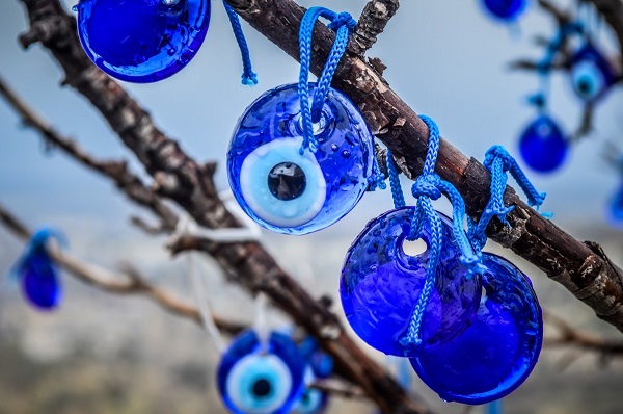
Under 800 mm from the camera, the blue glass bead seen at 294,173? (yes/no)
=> yes
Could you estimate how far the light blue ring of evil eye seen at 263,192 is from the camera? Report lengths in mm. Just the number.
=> 344
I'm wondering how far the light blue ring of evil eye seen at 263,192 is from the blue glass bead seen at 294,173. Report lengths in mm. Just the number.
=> 12
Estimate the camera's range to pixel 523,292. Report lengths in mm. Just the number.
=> 373
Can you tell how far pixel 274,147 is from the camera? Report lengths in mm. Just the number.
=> 344
